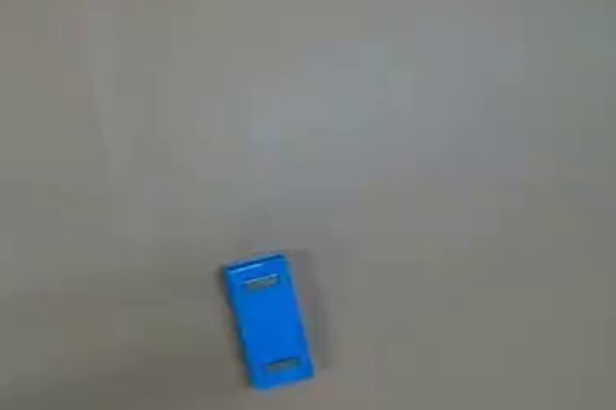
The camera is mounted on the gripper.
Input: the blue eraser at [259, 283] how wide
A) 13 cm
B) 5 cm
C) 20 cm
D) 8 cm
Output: B
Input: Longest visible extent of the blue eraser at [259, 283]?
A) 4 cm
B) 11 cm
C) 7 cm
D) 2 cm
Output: B
